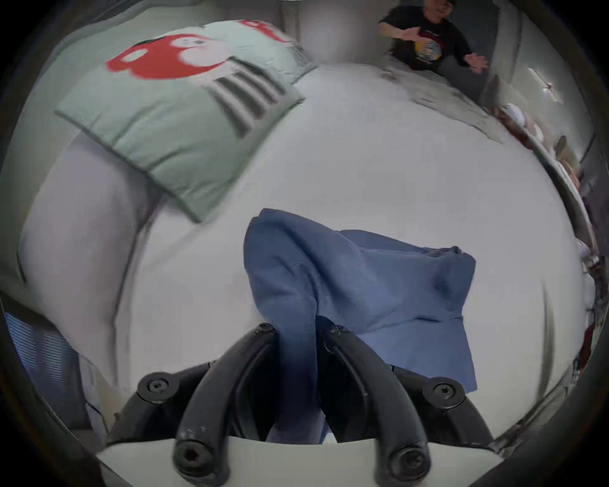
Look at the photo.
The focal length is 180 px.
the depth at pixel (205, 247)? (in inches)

8.0

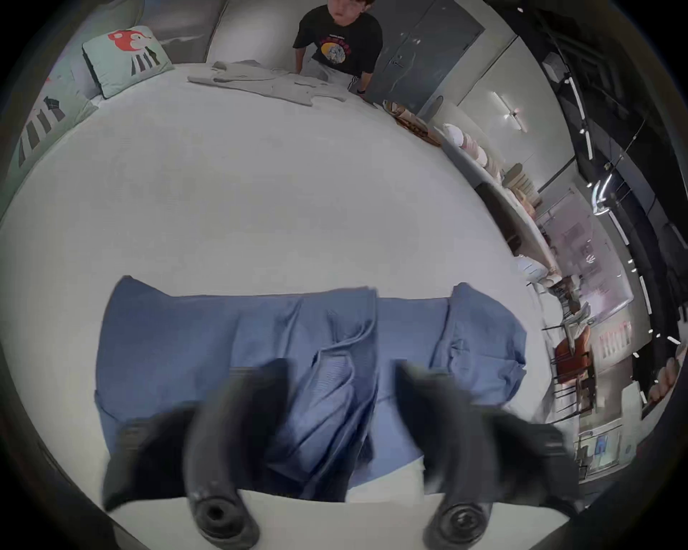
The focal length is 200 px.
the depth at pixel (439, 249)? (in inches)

12.1

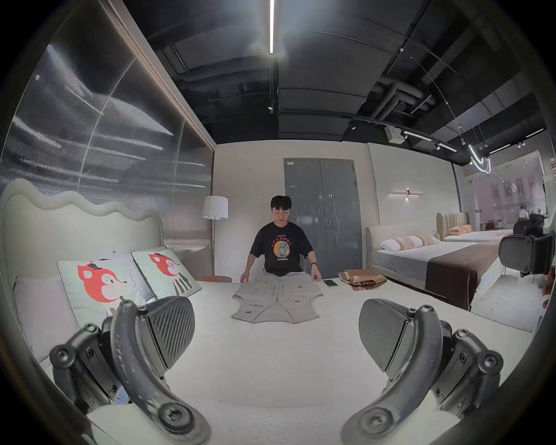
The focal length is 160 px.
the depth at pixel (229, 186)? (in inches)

116.8

